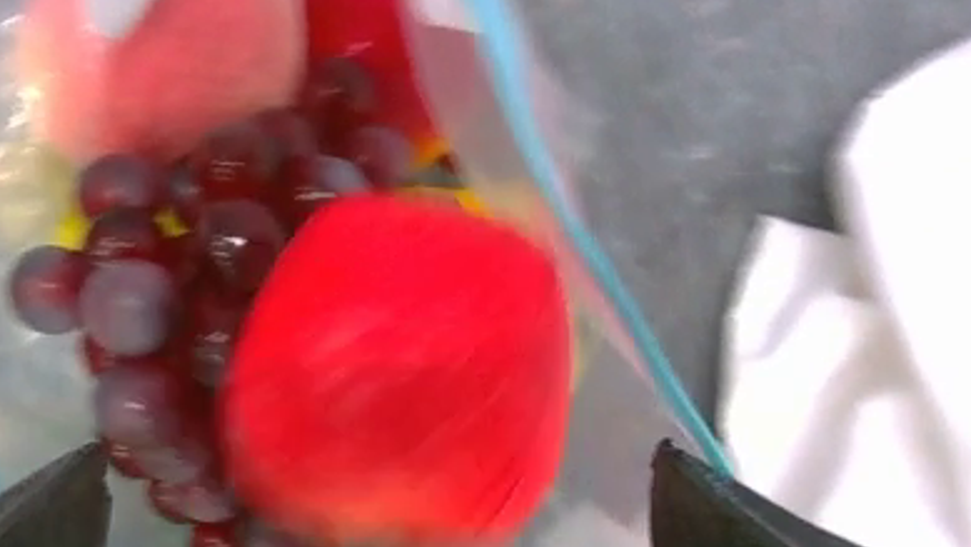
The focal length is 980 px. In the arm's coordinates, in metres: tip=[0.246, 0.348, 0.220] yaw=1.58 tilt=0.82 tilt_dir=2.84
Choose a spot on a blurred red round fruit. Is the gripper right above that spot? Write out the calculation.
Blurred red round fruit: pixel (395, 375)
Where the gripper would land: (346, 453)
Error right in the picture: about 0.007 m
Error up in the picture: about 0.014 m
Picture right, in the arm's axes = (cos(yaw), sin(yaw)) = (cos(1.58), sin(1.58)) = (-0.009, 1.000)
Picture up, in the arm's axes = (-sin(yaw), cos(yaw)) = (-1.000, -0.009)
Move = error right * picture right + error up * picture up = 0.007 * (-0.009, 1.000) + 0.014 * (-1.000, -0.009) = (-0.014, 0.007) m
New position = tip + move = (0.246, 0.348) + (-0.014, 0.007) = (0.232, 0.355) m
Distance to move = sqrt((-0.014)^2 + 0.007^2) = 0.016 m
Lined up (within 0.02 m)? 0.016 < 0.02, so yes
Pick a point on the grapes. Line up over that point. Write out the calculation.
Grapes: pixel (151, 313)
Where the gripper would land: (346, 453)
Error right in the picture: about -0.028 m
Error up in the picture: about 0.022 m
Picture right, in the arm's axes = (cos(yaw), sin(yaw)) = (cos(1.58), sin(1.58)) = (-0.009, 1.000)
Picture up, in the arm's axes = (-sin(yaw), cos(yaw)) = (-1.000, -0.009)
Move = error right * picture right + error up * picture up = -0.028 * (-0.009, 1.000) + 0.022 * (-1.000, -0.009) = (-0.022, -0.028) m
New position = tip + move = (0.246, 0.348) + (-0.022, -0.028) = (0.224, 0.320) m
Distance to move = sqrt((-0.022)^2 + (-0.028)^2) = 0.036 m
Already lined up (within 0.02 m)? 0.036 >= 0.02, so no
